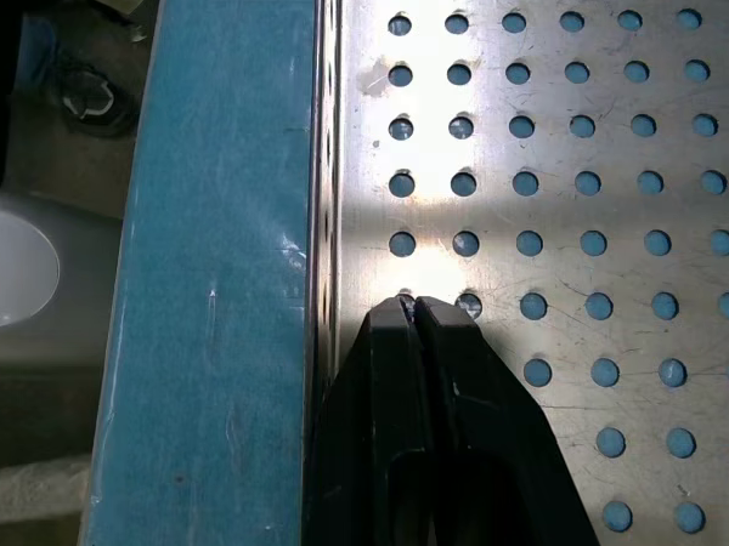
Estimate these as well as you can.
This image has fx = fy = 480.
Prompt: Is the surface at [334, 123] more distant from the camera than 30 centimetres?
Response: Nope

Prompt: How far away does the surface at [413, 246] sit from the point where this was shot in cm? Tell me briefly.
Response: Estimated at 12 centimetres.

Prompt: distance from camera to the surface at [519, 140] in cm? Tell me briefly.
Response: Somewhere near 12 centimetres.

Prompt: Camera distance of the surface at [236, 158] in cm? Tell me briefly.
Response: Somewhere near 11 centimetres.

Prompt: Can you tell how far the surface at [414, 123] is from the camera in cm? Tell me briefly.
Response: 12 centimetres or so.

